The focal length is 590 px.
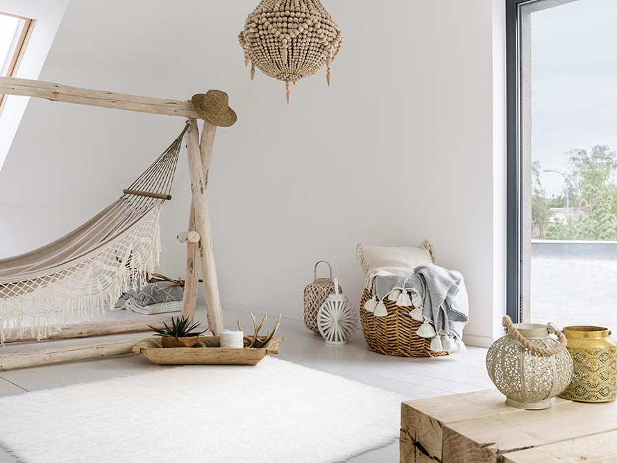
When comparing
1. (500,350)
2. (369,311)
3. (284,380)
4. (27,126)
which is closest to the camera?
(500,350)

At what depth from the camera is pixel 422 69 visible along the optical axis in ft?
11.3

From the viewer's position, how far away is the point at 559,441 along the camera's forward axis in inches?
40.5

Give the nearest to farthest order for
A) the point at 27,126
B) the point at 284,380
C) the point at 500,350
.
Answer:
the point at 500,350, the point at 284,380, the point at 27,126

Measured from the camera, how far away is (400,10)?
355 cm

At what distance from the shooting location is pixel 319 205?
4.06 m

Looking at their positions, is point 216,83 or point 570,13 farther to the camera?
point 216,83

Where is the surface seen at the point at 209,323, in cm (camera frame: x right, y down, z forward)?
(-53, 49, 318)

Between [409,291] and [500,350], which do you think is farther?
[409,291]

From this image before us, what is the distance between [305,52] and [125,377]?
1613 millimetres

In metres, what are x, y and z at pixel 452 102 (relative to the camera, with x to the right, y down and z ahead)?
(0.81, -0.72, 3.32)

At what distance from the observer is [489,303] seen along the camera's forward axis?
3.18m

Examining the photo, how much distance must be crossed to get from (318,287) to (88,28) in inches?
87.9

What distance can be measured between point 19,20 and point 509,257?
11.5 feet

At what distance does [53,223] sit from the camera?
505cm

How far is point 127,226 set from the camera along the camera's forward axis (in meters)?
2.95

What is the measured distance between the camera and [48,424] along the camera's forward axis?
1.96 m

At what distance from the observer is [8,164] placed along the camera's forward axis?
14.7ft

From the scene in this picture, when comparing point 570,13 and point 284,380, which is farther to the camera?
point 570,13

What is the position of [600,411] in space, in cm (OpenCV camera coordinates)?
(59, 36, 119)

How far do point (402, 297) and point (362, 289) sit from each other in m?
0.84

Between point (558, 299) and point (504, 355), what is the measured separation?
2.12 metres

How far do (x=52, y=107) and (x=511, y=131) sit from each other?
3111mm
